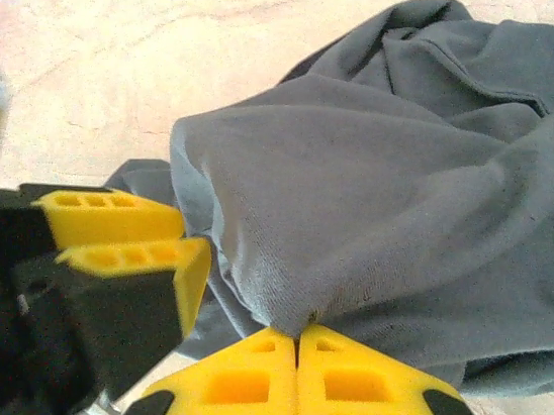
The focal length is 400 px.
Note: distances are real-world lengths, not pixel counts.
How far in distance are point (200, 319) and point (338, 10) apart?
0.871 feet

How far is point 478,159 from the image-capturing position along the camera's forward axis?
19.4 centimetres

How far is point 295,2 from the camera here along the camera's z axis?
0.33 metres

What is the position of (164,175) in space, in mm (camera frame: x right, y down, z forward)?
(-88, -26, 314)

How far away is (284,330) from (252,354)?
0.045 feet

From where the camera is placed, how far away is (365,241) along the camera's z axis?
4.51 inches

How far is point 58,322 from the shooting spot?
128 millimetres

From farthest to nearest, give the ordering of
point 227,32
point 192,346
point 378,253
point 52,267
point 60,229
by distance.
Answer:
point 227,32
point 192,346
point 60,229
point 52,267
point 378,253

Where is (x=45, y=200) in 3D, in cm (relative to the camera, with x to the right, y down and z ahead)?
(-9.5, -0.3, 16.6)

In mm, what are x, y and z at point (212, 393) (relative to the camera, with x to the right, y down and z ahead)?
(-11, 32, 70)

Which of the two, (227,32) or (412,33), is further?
(227,32)

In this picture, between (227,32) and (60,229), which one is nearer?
(60,229)

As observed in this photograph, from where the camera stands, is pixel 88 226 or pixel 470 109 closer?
pixel 88 226

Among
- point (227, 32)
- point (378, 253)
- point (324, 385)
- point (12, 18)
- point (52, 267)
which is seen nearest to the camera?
point (324, 385)

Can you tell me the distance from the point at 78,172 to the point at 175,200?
0.17 metres

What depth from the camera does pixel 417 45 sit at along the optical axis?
226 millimetres

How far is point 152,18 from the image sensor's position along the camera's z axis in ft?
1.32

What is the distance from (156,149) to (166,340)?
0.809 feet

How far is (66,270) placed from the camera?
131 mm

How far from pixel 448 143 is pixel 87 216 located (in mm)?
174

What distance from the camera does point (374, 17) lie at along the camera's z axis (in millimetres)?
246

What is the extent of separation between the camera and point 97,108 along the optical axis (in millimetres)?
412

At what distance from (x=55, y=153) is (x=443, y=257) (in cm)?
42.4
